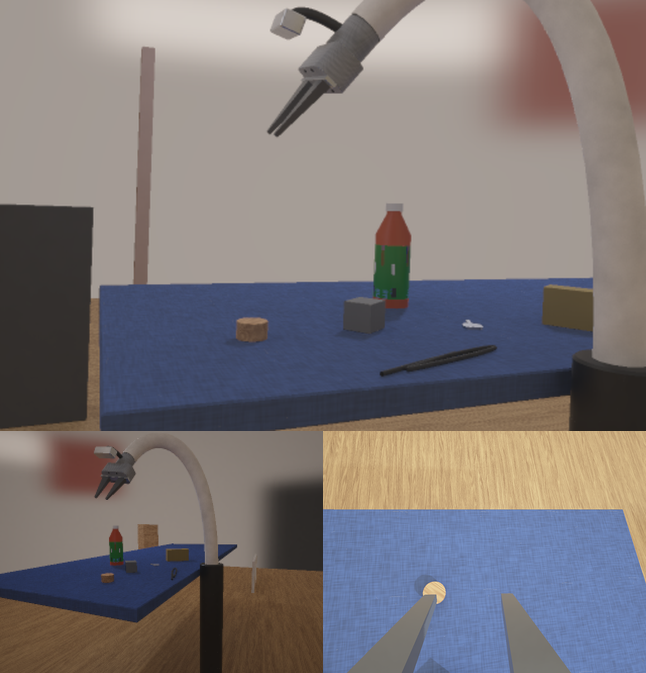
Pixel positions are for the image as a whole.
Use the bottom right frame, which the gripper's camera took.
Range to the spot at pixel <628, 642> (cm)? about 40.1 cm
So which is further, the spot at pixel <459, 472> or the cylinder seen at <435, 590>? the spot at pixel <459, 472>
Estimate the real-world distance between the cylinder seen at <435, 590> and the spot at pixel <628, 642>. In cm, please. about 40.0 cm
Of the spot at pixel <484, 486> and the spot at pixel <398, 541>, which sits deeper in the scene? the spot at pixel <484, 486>
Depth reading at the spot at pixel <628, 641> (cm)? about 40.2 cm
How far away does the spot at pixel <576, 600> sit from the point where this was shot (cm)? about 40.7 cm
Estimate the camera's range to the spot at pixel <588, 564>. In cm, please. about 43.6 cm
